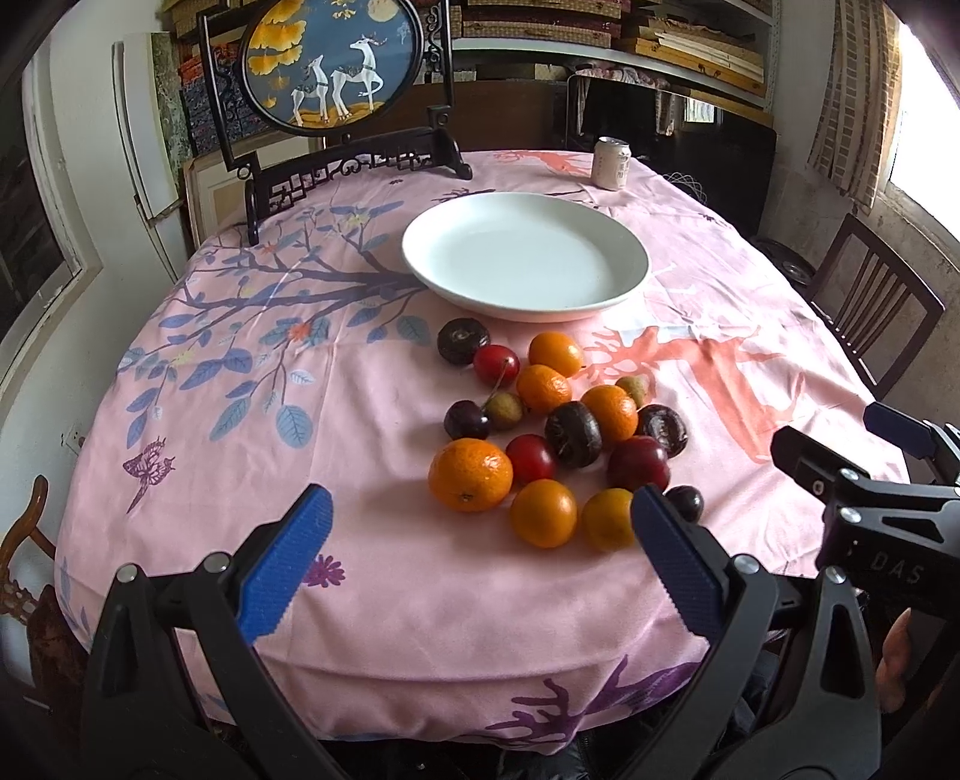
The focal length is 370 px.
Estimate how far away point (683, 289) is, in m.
0.352
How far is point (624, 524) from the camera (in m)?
0.170
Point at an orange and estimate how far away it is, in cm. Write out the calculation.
Location: (471, 475)
Edges: (430, 467), (511, 485)
Span in the image = √((511 - 430)² + (485 - 467)²) = 83 px
True span ≈ 4.4 cm
Distance from the camera = focal length × true span / span in the image = 370 × 4.4 / 83 = 19.6 cm
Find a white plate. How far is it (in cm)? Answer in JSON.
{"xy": [508, 255], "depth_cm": 37.8}
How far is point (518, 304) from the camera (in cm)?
32.2
